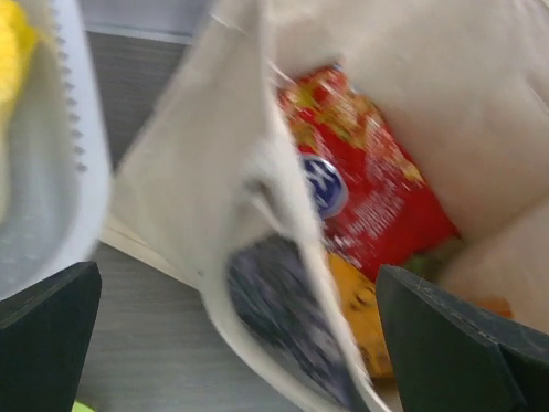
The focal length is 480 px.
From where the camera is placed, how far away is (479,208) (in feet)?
1.334

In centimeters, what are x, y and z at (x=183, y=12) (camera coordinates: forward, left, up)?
(50.6, 9.7, 20.6)

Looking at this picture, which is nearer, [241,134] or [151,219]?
[241,134]

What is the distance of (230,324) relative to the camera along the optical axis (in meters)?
0.303

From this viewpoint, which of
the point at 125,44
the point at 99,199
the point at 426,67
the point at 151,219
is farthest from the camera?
the point at 125,44

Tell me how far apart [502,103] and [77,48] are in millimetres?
301

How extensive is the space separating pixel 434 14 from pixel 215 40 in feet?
0.807

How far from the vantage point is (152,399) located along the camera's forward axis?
1.296 ft

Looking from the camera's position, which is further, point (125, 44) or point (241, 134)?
point (125, 44)

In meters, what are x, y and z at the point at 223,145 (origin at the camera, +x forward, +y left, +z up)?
(0.219, 0.024, 0.028)

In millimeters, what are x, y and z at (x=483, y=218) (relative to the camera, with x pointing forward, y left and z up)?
(410, -174, -10)

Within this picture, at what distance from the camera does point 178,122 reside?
0.254 metres

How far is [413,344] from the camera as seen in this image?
118 mm

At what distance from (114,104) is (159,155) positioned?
0.694 ft

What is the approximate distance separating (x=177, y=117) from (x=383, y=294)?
0.155 meters

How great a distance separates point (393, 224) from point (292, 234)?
0.275 metres

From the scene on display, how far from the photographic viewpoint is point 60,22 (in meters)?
0.321

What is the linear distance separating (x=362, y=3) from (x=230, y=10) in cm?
22.8

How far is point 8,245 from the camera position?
39.0 cm

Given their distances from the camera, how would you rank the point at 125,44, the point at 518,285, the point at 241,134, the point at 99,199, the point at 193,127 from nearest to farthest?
the point at 241,134, the point at 193,127, the point at 99,199, the point at 518,285, the point at 125,44

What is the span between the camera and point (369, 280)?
16.10 inches

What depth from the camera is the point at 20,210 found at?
402mm

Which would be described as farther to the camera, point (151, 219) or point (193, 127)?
point (151, 219)
